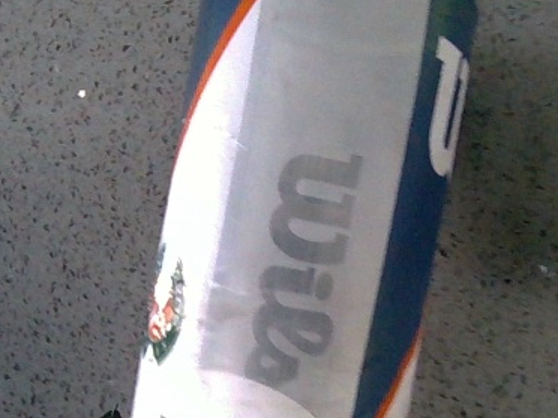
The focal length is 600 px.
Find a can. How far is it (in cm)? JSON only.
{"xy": [330, 80], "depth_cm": 12.3}
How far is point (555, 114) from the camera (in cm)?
17.9
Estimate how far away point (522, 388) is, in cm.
17.8
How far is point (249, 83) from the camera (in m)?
0.125
